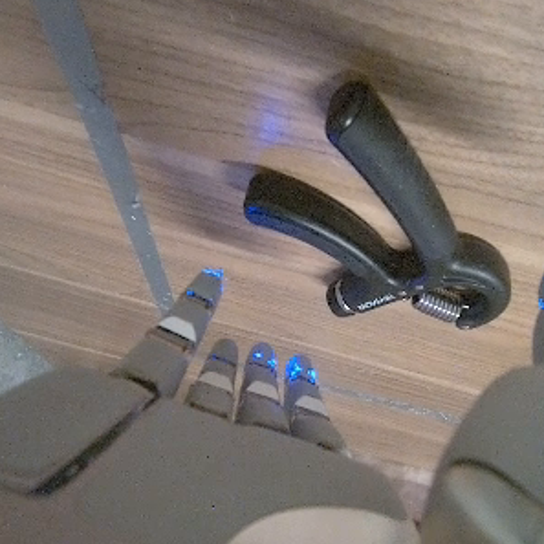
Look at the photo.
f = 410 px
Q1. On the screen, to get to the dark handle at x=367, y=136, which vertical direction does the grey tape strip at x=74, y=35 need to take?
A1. down

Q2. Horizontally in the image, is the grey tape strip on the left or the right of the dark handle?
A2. left

